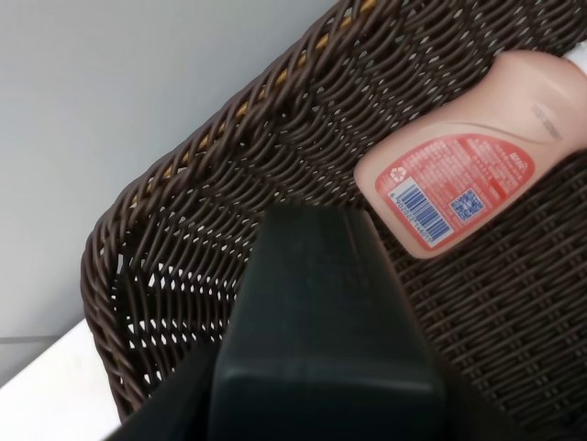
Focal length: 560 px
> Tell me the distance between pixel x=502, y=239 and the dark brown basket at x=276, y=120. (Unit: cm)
12.0 cm
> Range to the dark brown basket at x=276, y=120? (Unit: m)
0.236 m
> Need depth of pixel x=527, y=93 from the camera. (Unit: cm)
21.5 cm
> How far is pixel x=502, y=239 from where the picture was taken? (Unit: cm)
26.4 cm
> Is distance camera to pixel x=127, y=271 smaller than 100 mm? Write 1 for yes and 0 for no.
0
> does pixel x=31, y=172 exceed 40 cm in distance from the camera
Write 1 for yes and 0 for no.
0
